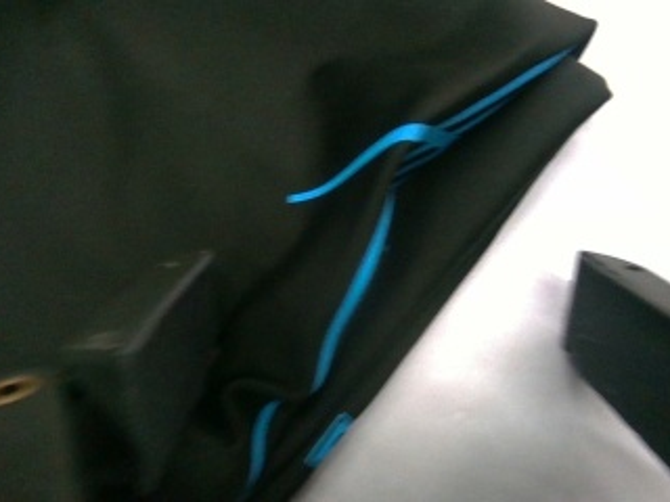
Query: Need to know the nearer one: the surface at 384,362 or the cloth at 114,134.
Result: The surface at 384,362
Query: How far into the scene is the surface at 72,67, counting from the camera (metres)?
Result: 0.139 metres
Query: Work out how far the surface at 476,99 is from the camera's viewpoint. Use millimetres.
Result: 91 millimetres
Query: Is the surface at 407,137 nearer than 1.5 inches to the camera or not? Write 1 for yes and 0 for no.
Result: 0
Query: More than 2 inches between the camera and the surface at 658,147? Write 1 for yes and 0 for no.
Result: 1
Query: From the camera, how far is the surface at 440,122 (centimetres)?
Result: 9.2 centimetres
